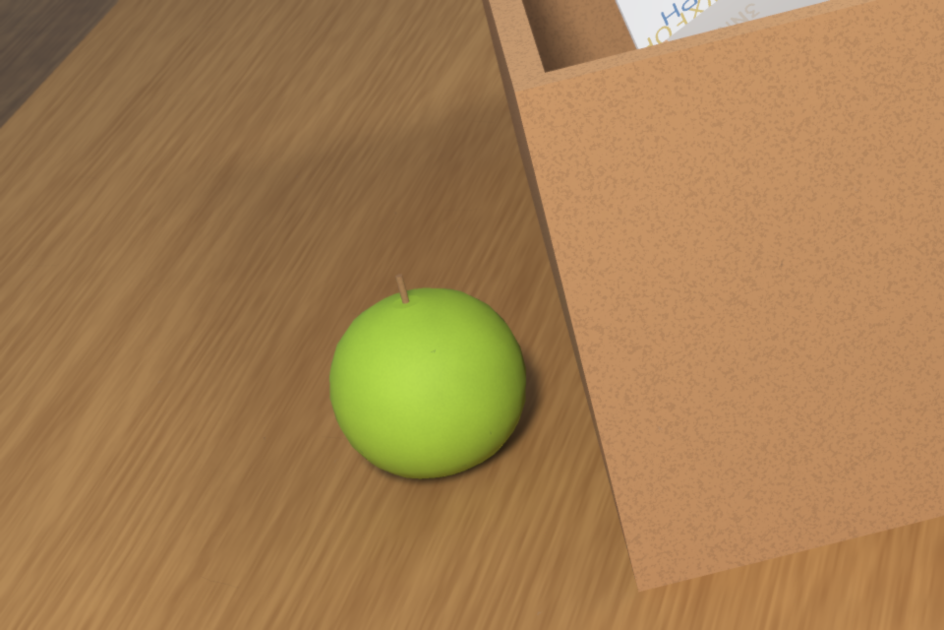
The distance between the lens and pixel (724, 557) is 88.4 centimetres.
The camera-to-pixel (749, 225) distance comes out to 84.0 centimetres.
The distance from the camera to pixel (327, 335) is 112.3 centimetres.
